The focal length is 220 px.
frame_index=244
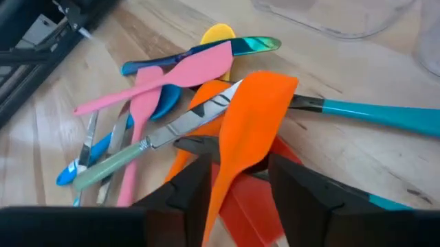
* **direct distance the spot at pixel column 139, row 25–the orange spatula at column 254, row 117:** 0.294 meters
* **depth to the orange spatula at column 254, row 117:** 0.143 meters
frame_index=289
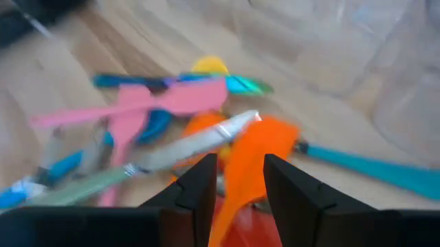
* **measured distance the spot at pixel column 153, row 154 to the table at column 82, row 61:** 0.211 meters
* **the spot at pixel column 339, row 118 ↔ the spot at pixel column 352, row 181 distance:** 0.057 meters
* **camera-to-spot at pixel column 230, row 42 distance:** 0.276 meters
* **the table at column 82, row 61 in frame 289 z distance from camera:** 0.313 meters
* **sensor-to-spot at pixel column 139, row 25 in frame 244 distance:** 0.348 meters
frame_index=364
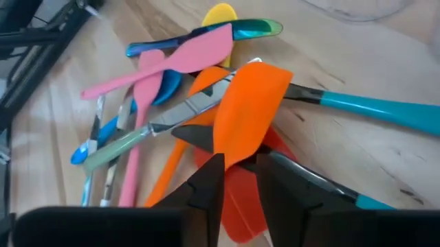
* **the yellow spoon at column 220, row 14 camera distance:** 0.218 meters
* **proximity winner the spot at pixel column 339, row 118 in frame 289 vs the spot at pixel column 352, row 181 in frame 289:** The spot at pixel column 352, row 181 in frame 289
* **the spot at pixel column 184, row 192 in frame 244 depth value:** 0.068 meters
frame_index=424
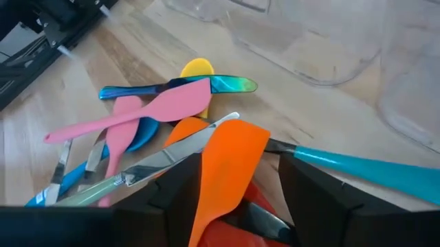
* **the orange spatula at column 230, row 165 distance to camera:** 0.146 meters
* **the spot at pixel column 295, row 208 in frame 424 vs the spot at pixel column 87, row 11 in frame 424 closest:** The spot at pixel column 295, row 208 in frame 424
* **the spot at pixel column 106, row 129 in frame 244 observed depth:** 0.275 meters
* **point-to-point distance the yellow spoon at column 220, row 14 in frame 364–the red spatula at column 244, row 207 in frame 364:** 0.177 meters
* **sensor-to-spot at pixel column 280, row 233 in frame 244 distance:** 0.131 meters
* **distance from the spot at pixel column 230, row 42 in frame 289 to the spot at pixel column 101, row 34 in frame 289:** 0.205 meters
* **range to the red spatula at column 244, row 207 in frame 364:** 0.142 meters
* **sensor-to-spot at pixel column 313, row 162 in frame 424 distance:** 0.158 meters
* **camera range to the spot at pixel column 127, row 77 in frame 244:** 0.304 meters
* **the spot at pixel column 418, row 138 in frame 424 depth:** 0.144 meters
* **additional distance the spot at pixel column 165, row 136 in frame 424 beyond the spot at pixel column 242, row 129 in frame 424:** 0.081 meters
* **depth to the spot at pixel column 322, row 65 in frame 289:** 0.234 meters
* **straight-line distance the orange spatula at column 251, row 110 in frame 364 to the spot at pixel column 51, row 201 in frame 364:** 0.317 meters
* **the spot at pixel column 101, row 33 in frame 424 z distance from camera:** 0.398 meters
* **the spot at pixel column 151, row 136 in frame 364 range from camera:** 0.237 meters
